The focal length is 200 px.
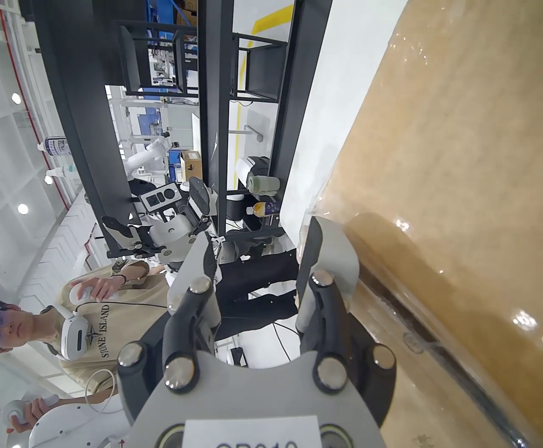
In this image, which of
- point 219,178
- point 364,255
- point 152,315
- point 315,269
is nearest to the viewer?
point 315,269

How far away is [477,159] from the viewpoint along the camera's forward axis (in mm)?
74

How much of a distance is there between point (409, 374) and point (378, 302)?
1.51 inches

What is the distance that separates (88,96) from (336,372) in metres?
0.68

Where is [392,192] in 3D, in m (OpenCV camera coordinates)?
(0.065, -0.014, 0.104)

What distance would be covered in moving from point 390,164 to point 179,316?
118mm

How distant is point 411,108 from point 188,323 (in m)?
0.13

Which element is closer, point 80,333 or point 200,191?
point 200,191

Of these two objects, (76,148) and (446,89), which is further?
(76,148)

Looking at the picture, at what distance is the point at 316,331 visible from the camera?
7.1 centimetres

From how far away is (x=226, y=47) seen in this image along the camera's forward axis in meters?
0.40

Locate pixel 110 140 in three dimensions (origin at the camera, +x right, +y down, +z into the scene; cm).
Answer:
(-46.5, -23.7, 59.8)

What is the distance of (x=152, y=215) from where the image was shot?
0.34m

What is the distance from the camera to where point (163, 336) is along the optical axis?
0.07m

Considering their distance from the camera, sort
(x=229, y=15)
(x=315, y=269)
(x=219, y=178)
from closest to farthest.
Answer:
(x=315, y=269), (x=229, y=15), (x=219, y=178)

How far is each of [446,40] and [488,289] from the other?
10.3 centimetres

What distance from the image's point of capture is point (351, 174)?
12.4cm

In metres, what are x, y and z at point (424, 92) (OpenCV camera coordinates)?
(0.072, -0.057, 0.087)

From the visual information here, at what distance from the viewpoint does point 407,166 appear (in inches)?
3.83

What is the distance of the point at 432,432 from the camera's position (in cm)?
8.8

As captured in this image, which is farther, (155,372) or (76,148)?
(76,148)

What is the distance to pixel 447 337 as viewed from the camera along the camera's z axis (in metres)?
0.09

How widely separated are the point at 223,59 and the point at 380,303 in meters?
0.51
